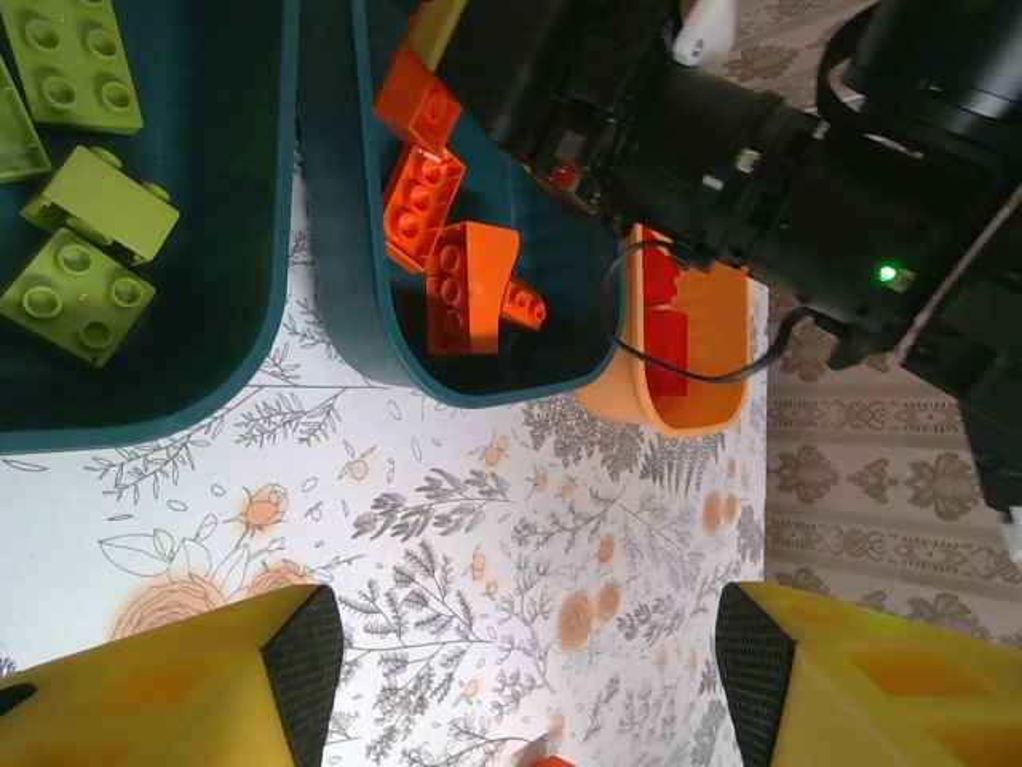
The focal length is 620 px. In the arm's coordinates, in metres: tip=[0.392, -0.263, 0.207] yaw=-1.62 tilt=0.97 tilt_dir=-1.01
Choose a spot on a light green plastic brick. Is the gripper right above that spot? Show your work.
Light green plastic brick: pixel (75, 296)
Where the gripper would land: (116, 504)
Offset right in the image ≈ -0.018 m
Offset up in the image ≈ 0.067 m
Image right, in the arm's axes = (cos(yaw), sin(yaw)) = (cos(-1.62), sin(-1.62)) = (-0.049, -0.999)
Image up, in the arm's axes = (-sin(yaw), cos(yaw)) = (0.999, -0.049)
Move = offset right × image right + offset up × image up = -0.018 × (-0.049, -0.999) + 0.067 × (0.999, -0.049) = (0.068, 0.015) m
Target = tip + move = (0.392, -0.263) + (0.068, 0.015) = (0.460, -0.248) m
Length of the move = √(0.068² + 0.015²) = 0.070 m
Lined up (within 0.02 m)? 0.070 ≥ 0.02, so no
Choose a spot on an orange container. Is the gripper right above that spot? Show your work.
Orange container: pixel (714, 299)
Where the gripper would land: (116, 504)
Offset right in the image ≈ 0.391 m
Offset up in the image ≈ 0.113 m
Image right, in the arm's axes = (cos(yaw), sin(yaw)) = (cos(-1.62), sin(-1.62)) = (-0.049, -0.999)
Image up, in the arm's axes = (-sin(yaw), cos(yaw)) = (0.999, -0.049)
Move = offset right × image right + offset up × image up = 0.391 × (-0.049, -0.999) + 0.113 × (0.999, -0.049) = (0.094, -0.396) m
Target = tip + move = (0.392, -0.263) + (0.094, -0.396) = (0.486, -0.659) m
Length of the move = √(0.094² + (-0.396)²) = 0.407 m
Lined up (within 0.02 m)? 0.407 ≥ 0.02, so no
